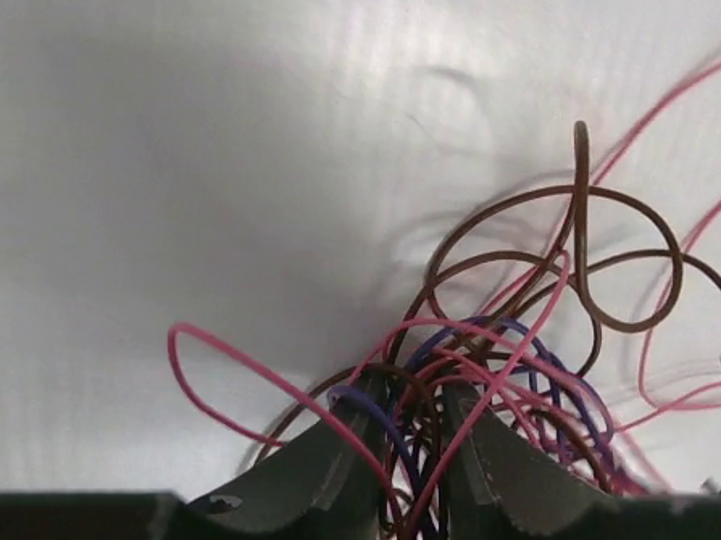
(1) the camera and point x=518, y=456 less than 3.7cm apart?
Solution: no
(2) Does point x=536, y=68 sit beyond the 6cm mark from the camera?
Solution: yes
(3) camera to point x=175, y=26 distance pls
(in cm)
Solution: 10.9
(4) What's the camera depth reading for point x=612, y=132, in cm?
Solution: 13.6
(5) what depth is point x=25, y=224 at
(in cm)
Solution: 11.5
